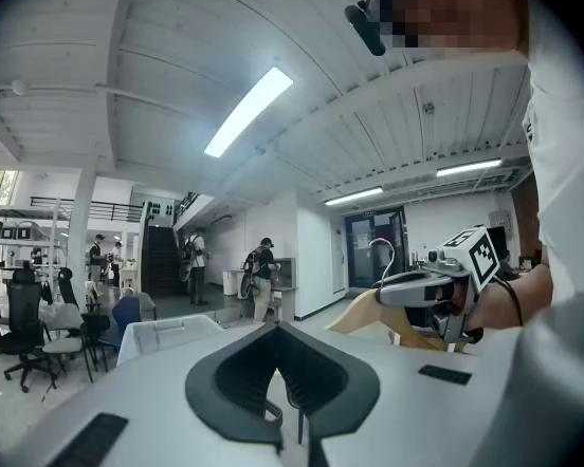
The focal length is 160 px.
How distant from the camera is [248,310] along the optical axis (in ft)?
10.461

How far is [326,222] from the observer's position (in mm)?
4109

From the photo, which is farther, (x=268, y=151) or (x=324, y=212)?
(x=324, y=212)

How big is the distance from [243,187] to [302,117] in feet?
6.427

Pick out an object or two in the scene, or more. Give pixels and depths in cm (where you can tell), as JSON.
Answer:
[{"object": "hanger", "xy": [375, 314]}, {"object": "container", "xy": [170, 337], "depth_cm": 61.3}]

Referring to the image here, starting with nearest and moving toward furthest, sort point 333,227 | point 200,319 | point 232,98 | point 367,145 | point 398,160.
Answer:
1. point 200,319
2. point 232,98
3. point 367,145
4. point 398,160
5. point 333,227

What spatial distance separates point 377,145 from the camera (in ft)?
6.986

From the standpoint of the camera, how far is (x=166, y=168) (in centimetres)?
219.7

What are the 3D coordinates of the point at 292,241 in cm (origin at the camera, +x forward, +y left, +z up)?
(327.5, -1.2, -16.3)

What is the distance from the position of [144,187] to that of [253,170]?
27.864ft

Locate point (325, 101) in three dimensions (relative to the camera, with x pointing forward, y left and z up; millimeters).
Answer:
(1457, -389, 1418)

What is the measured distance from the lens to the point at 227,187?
2.826 meters

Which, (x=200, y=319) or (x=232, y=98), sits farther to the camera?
(x=232, y=98)

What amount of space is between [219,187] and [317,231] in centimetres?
238.2

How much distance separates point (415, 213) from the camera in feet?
12.273

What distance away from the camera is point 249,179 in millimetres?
2924

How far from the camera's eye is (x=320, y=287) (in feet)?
11.590

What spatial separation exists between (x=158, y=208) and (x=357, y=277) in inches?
410.87
